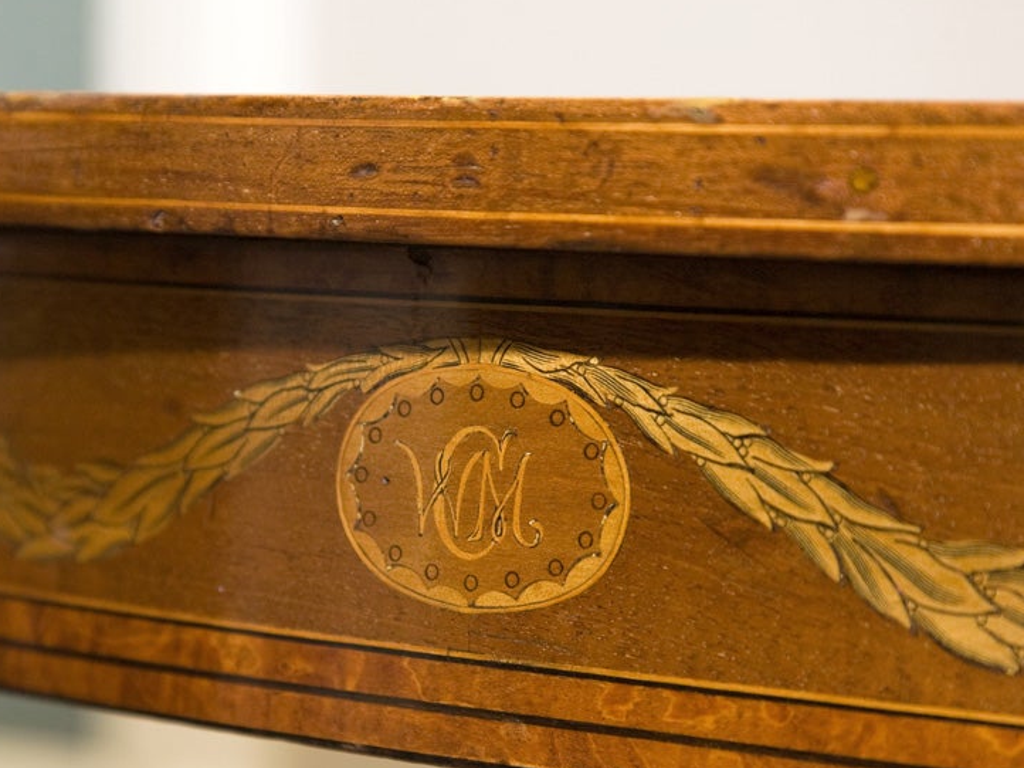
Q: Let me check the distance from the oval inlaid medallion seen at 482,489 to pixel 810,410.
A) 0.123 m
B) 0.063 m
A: B)
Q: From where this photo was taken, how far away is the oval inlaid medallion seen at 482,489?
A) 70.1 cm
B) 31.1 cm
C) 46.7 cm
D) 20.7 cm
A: C)
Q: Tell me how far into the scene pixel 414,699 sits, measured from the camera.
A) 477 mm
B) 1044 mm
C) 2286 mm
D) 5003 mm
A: A)
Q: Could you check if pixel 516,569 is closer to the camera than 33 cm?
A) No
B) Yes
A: A)
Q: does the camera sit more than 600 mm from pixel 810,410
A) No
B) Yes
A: A)
